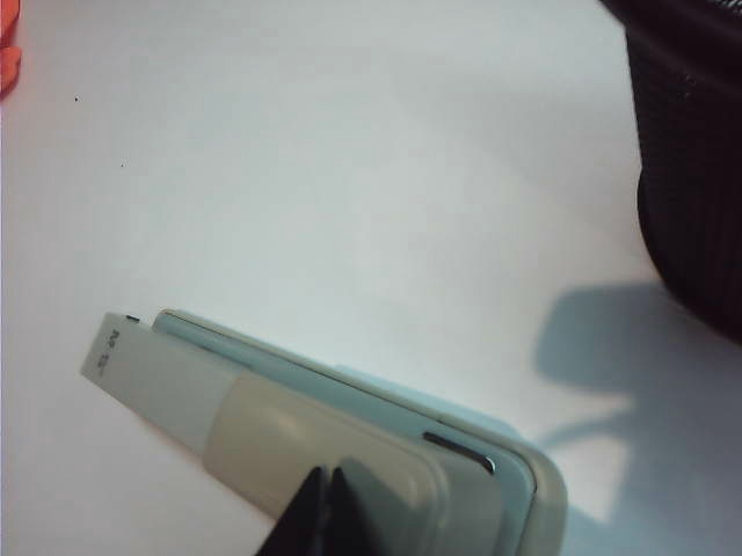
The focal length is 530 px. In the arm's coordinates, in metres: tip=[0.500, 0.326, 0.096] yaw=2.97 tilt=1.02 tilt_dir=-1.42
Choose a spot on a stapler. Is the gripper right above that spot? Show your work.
Stapler: at (426, 481)
Where the gripper would land: (351, 482)
Offset right in the image ≈ 0.015 m
Offset up in the image ≈ 0.001 m
Image right, in the arm's axes = (cos(yaw), sin(yaw)) = (cos(2.97), sin(2.97)) = (-0.985, 0.171)
Image up, in the arm's axes = (-sin(yaw), cos(yaw)) = (-0.171, -0.985)
Move = offset right × image right + offset up × image up = 0.015 × (-0.985, 0.171) + 0.001 × (-0.171, -0.985) = (-0.015, 0.002) m
New position = tip + move = (0.500, 0.326) + (-0.015, 0.002) = (0.485, 0.328) m
Distance to move = √((-0.015)² + 0.002²) = 0.015 m
Lined up (within 0.02 m)? 0.015 < 0.02, so yes
